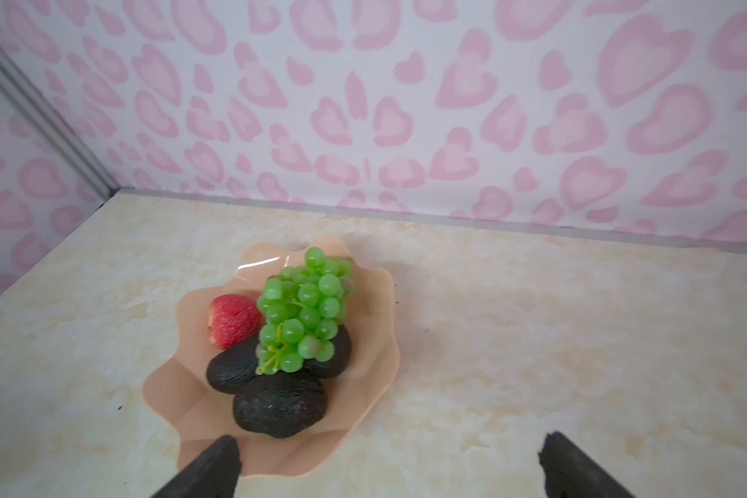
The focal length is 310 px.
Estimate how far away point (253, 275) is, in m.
0.382
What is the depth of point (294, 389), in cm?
27.1
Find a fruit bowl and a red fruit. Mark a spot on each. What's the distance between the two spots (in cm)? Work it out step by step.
Fruit bowl: at (181, 397), depth ≈ 29.7 cm
Red fruit: at (232, 315), depth ≈ 32.1 cm
Difference in the image plane ≈ 8.1 cm
Depth difference = 32.1 − 29.7 = 2.4 cm
Total distance = √(difference in the image plane² + depth difference²) = √(8.1² + 2.4²) = 8.4 cm
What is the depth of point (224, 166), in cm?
54.6
